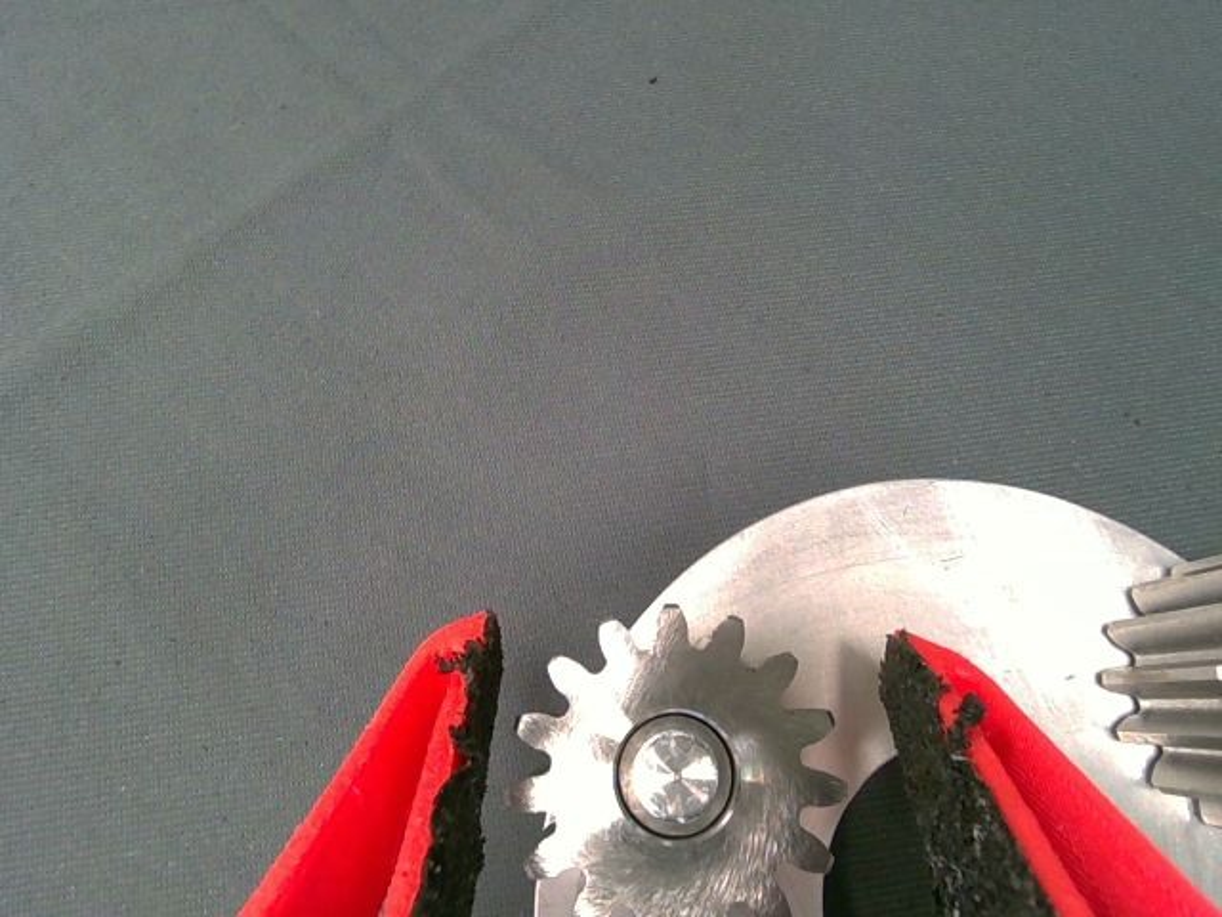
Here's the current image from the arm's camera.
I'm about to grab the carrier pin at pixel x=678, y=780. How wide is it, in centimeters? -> 1.3 cm
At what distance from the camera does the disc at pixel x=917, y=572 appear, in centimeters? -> 12.2 cm
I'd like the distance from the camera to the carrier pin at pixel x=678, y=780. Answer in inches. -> 3.3 in
